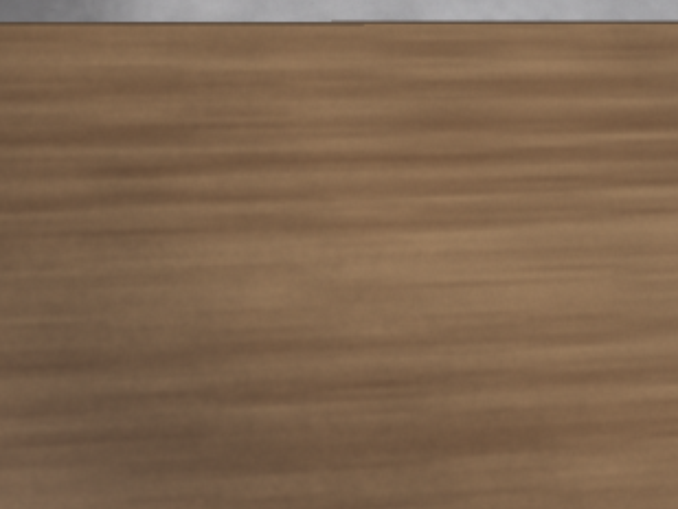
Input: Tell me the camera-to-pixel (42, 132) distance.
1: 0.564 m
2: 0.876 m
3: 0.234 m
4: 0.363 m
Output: 3
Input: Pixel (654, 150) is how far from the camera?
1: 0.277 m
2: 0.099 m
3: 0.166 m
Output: 1
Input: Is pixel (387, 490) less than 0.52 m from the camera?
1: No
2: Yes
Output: 2
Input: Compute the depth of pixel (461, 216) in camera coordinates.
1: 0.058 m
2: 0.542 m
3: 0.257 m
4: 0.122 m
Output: 3
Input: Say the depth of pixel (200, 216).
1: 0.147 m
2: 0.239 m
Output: 2
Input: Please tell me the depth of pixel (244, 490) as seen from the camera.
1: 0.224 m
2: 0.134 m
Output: 1
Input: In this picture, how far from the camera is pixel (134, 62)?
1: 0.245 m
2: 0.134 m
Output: 1
